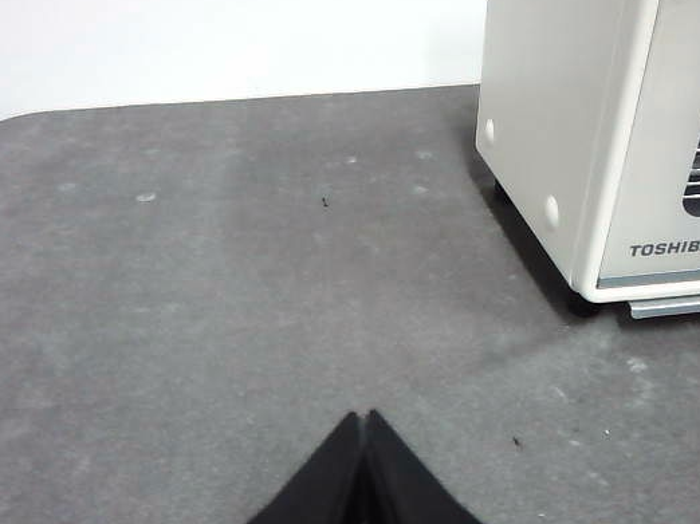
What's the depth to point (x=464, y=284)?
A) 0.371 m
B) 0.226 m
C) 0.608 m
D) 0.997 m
A
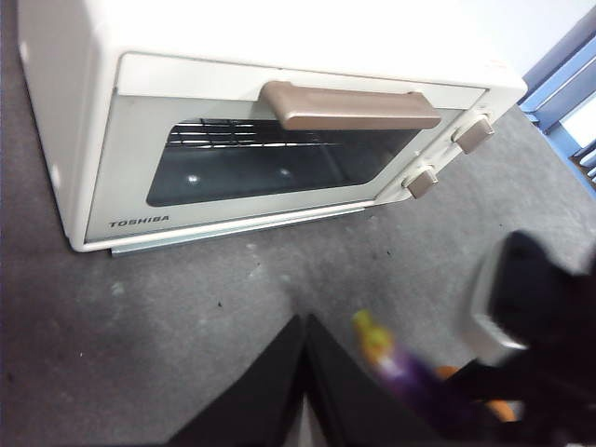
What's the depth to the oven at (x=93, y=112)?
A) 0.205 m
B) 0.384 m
A
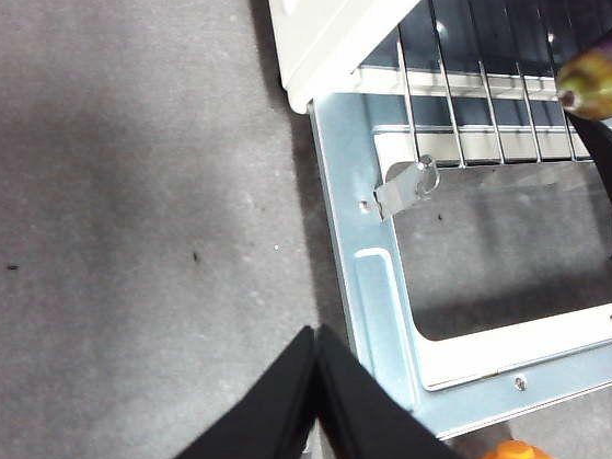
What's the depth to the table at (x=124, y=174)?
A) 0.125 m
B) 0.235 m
B
